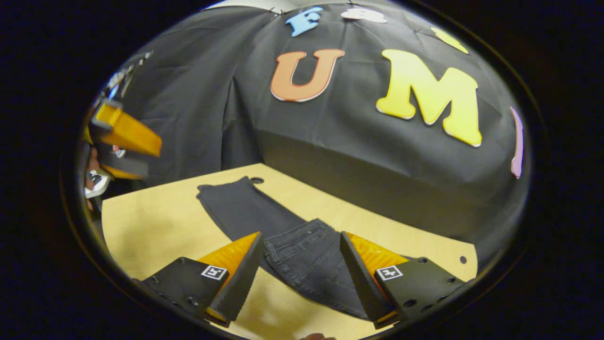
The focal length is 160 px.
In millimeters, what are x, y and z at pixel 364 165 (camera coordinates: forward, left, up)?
(444, -195, 28)

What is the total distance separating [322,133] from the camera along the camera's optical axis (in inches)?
19.58

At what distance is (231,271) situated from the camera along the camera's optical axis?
6.9 centimetres

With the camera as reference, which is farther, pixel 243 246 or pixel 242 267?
pixel 243 246

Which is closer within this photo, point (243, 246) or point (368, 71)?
point (243, 246)

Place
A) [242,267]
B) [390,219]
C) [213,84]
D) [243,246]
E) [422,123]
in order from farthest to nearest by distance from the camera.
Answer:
[213,84]
[390,219]
[422,123]
[243,246]
[242,267]

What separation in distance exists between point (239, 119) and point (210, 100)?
0.216 meters

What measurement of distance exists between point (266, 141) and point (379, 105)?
0.493 metres

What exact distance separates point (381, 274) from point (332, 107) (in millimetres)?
509

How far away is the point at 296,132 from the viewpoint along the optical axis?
55.0cm

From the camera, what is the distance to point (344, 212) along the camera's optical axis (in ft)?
1.547

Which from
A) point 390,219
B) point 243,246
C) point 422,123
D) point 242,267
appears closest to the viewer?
point 242,267

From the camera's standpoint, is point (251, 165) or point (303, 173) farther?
point (251, 165)

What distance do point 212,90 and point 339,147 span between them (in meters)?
0.749

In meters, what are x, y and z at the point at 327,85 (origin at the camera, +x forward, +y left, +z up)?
(0.447, -0.087, 0.357)

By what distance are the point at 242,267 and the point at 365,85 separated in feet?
1.815

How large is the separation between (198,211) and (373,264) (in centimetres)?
40.8

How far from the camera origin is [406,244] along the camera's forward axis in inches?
13.27

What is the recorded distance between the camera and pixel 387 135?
38.0cm

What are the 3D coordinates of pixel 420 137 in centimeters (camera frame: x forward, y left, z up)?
(32.3, -33.5, 11.8)

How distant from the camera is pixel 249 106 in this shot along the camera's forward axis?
2.160ft

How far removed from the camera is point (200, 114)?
1.997 ft

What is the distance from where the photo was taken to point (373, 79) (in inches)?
14.10
